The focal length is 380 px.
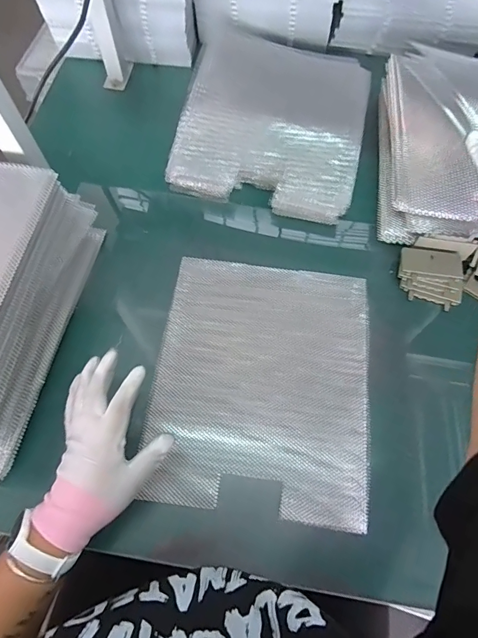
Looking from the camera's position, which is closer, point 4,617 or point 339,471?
point 4,617

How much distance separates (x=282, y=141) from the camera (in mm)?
595

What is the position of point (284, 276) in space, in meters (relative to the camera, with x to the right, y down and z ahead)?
(0.067, -0.062, 0.566)

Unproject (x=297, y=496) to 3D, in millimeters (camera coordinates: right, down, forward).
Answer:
(69, 210, 456)

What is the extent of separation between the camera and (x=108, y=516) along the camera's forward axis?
0.368 metres

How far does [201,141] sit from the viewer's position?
23.31 inches

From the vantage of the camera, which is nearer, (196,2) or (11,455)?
(11,455)

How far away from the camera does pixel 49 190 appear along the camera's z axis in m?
0.444

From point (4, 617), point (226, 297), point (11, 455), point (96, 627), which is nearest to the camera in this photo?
point (96, 627)

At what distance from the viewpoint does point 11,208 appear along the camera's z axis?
467 millimetres

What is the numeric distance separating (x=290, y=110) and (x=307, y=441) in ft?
1.643

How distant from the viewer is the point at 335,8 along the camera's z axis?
2.252 feet

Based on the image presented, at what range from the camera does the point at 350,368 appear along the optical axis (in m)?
0.512

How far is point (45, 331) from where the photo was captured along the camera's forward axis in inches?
19.07

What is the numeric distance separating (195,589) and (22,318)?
1.080 feet

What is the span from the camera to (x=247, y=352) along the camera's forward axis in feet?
1.702

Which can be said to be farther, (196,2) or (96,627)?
(196,2)

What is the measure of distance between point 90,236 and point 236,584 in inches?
17.71

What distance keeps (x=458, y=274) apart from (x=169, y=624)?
541mm

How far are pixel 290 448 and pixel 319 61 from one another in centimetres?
62.6

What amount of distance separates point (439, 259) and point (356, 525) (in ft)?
1.244

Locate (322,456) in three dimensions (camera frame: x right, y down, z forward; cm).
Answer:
(10.3, 16.9, 47.1)

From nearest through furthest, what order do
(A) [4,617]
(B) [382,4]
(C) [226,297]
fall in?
(A) [4,617] < (C) [226,297] < (B) [382,4]
